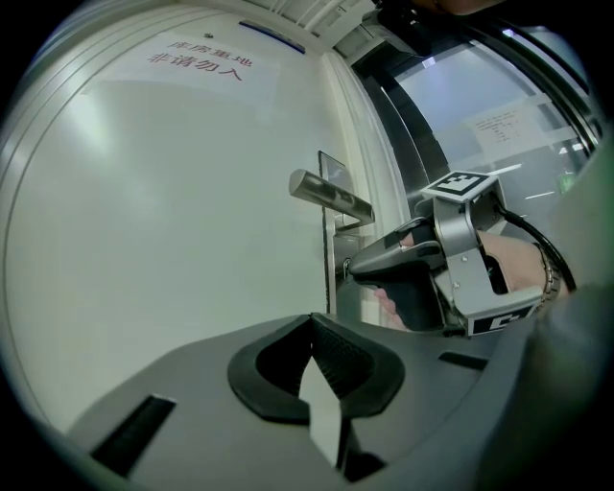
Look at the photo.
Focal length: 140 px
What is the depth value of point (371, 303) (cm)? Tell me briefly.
Point (371, 303) lies at roughly 22.3 centimeters from the camera.

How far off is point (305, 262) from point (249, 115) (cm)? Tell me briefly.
Point (305, 262) lies at a distance from point (249, 115) of about 21.9 centimeters.

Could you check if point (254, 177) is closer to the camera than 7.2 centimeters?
no

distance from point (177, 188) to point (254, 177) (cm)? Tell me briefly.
Point (254, 177) lies at a distance from point (177, 188) of about 8.1 centimeters.

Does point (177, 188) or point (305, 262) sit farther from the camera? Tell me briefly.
Of point (177, 188) and point (305, 262), the one farther from the camera is point (305, 262).

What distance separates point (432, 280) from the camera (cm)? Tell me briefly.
From the viewpoint of this photo, point (432, 280) is 11.4 centimeters away.

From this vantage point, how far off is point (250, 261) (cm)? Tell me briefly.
From the lens, point (250, 261) is about 13.7 centimeters away.

